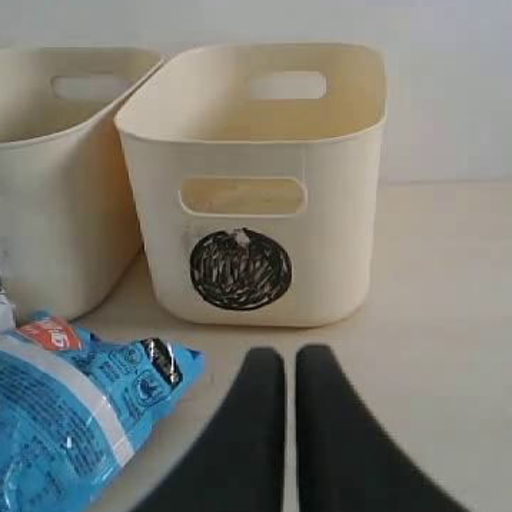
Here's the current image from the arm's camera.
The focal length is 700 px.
gripper advance to level with the circle bin at pixel (233, 146) (centimetres) ... 29.7
